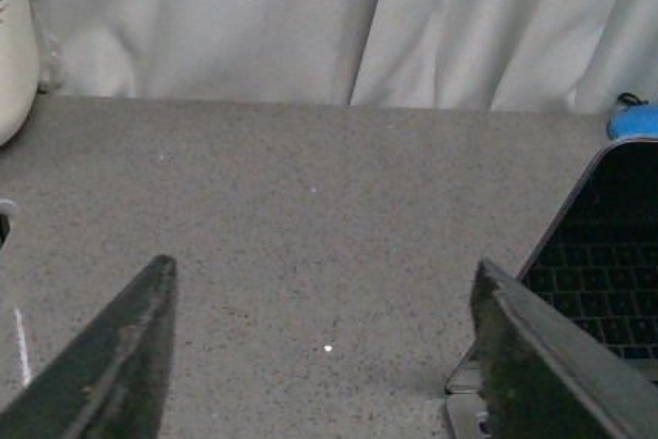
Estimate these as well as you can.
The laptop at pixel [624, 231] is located 20.6 cm from the end effector's fingertips.
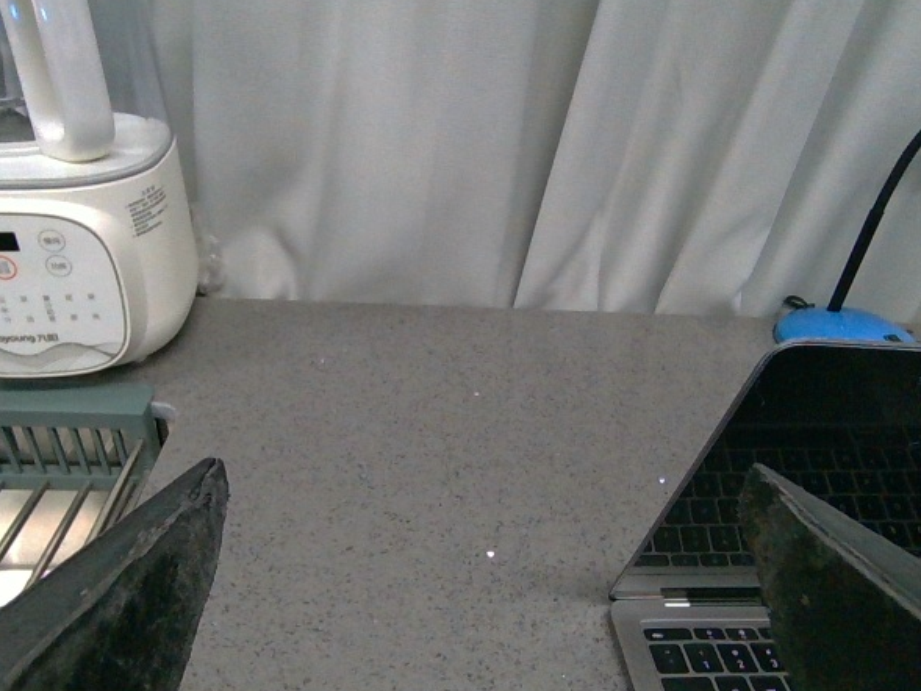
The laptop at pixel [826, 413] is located 20.1 cm from the end effector's fingertips.
